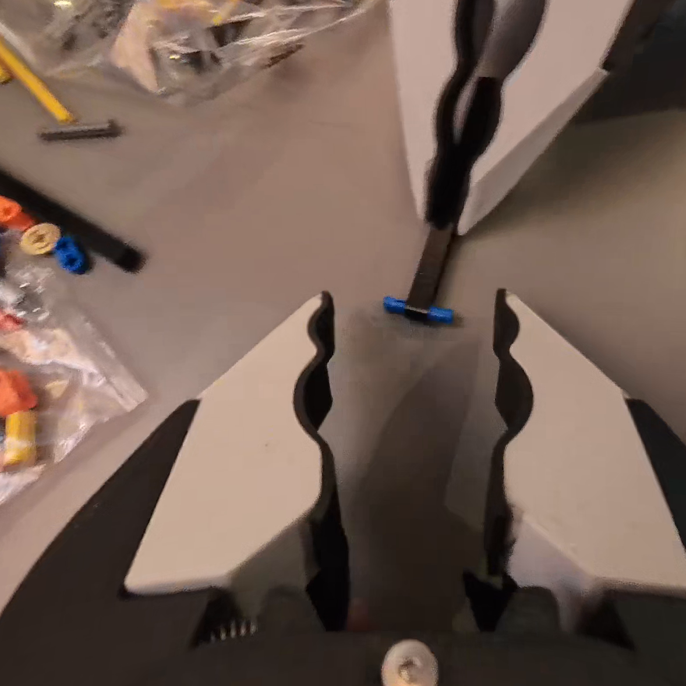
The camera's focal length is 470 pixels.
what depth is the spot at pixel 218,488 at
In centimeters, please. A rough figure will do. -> 8 centimeters.
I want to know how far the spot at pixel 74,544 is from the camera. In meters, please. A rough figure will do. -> 0.07 meters.
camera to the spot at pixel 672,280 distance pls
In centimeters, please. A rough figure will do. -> 15 centimeters.
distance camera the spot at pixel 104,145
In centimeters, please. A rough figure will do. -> 20 centimeters.
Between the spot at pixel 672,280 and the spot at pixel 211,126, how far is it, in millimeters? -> 184 millimeters.
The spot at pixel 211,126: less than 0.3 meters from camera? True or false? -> True.
